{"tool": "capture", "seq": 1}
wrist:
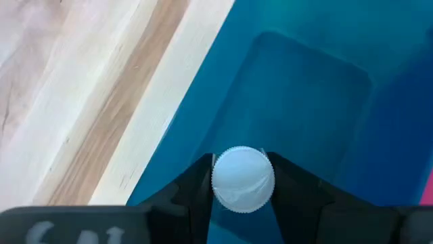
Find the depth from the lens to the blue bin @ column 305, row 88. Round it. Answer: 7 inches.
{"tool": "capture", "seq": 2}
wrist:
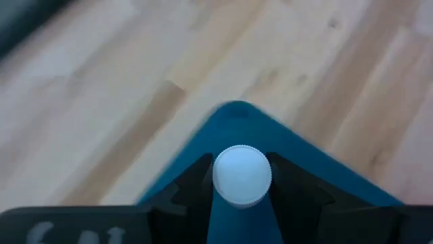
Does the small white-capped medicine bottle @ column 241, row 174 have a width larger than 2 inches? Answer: No.
